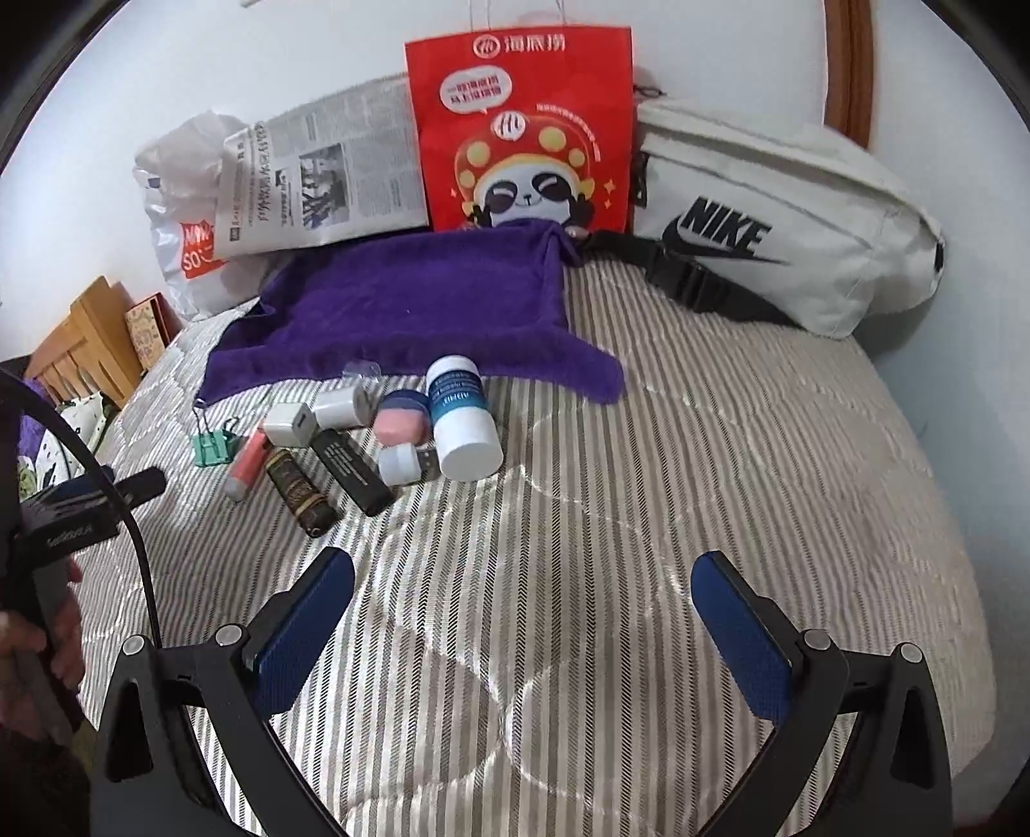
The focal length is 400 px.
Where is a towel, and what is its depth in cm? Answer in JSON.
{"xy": [402, 303], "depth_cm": 36.1}
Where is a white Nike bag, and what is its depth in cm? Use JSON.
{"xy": [799, 216], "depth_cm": 24.5}
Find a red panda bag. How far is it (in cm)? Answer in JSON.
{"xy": [523, 117], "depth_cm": 30.9}
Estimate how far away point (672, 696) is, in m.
0.14
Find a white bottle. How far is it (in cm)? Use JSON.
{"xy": [470, 451], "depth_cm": 21.0}
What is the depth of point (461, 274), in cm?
39.0
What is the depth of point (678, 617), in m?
0.17
